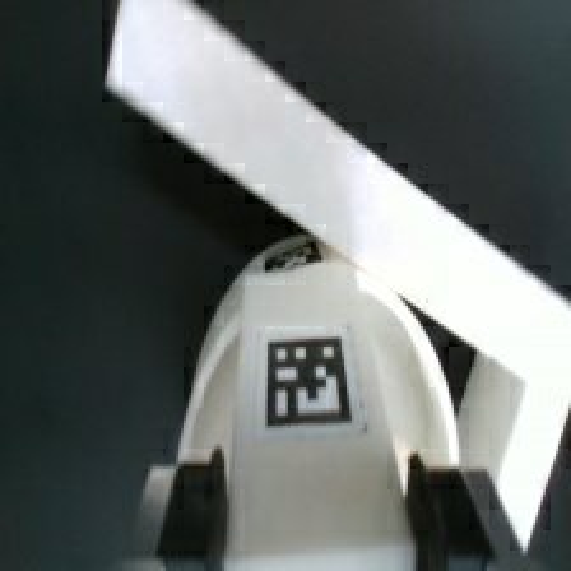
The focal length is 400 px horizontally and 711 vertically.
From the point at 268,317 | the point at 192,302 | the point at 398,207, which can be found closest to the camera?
the point at 268,317

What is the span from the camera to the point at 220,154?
120 millimetres

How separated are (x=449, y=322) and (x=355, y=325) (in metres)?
0.051

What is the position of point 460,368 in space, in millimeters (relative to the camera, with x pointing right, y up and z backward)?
(73, -21, -172)

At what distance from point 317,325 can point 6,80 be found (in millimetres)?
119

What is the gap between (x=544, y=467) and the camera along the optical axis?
0.149 meters

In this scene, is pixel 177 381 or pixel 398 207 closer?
pixel 398 207

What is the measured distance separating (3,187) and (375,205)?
0.130m

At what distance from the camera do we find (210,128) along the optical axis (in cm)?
11.9

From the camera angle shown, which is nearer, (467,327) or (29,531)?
(467,327)

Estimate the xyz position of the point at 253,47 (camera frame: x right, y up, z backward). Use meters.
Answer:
(-0.013, 0.048, -0.146)

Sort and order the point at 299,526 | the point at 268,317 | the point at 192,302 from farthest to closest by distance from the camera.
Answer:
the point at 192,302
the point at 268,317
the point at 299,526

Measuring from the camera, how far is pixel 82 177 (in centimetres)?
14.6

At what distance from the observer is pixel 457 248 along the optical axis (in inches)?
5.26

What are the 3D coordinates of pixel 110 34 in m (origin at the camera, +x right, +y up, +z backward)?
(-0.062, 0.048, -0.140)

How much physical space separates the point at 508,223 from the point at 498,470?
5.7 cm

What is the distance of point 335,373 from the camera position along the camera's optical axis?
0.095 meters

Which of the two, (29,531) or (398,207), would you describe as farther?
(29,531)

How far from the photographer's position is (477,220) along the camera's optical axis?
16.5cm

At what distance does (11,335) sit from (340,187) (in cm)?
12.6

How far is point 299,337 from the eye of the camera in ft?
0.334

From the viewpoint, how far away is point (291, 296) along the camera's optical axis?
11.1 cm

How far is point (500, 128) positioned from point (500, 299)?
0.045 metres
